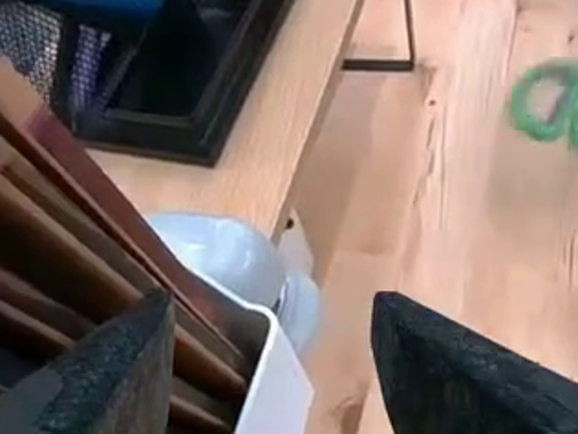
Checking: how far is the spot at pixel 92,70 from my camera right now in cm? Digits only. 29.0
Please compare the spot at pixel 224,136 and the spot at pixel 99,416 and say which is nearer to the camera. spot at pixel 99,416
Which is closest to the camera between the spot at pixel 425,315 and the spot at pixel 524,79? spot at pixel 425,315
